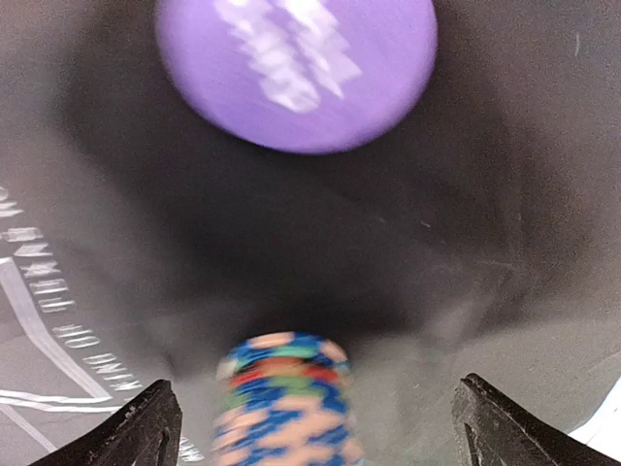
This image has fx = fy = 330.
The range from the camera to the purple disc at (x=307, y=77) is 0.061 meters.
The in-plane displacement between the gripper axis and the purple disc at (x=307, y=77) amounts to 0.002 meters left and 0.089 meters up.
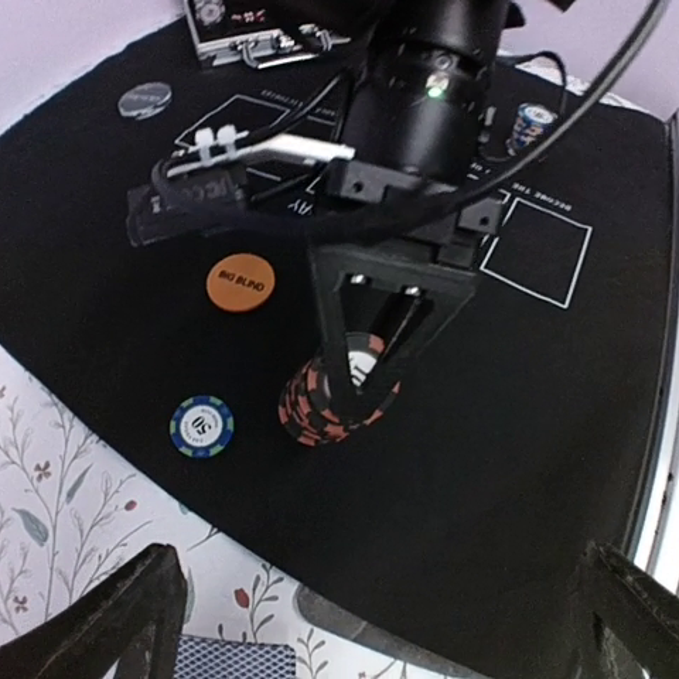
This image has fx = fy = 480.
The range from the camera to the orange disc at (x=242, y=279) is 0.326 meters.
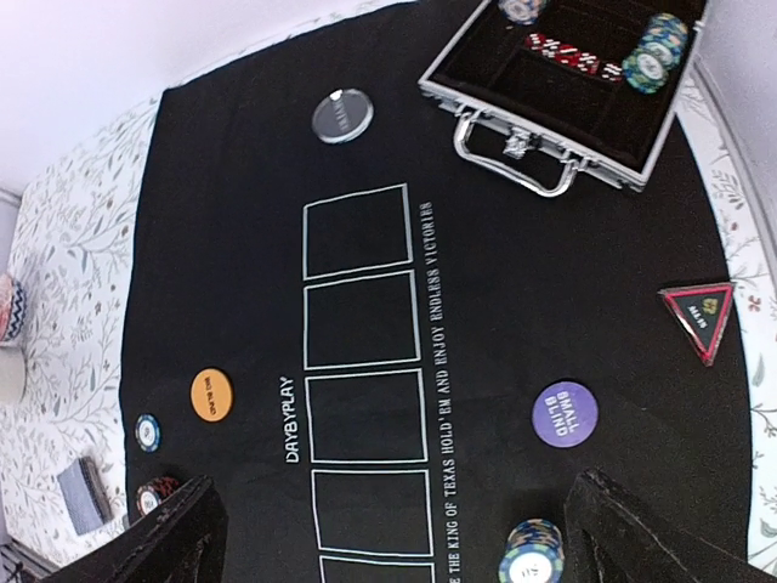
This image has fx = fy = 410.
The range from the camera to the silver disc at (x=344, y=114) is 0.376 meters.
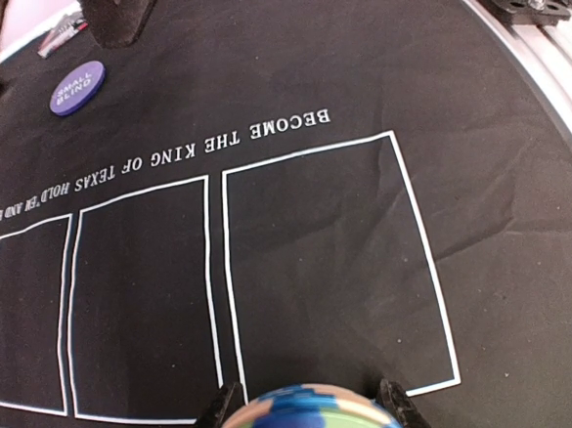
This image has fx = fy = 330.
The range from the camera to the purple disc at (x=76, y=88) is 0.170 meters.
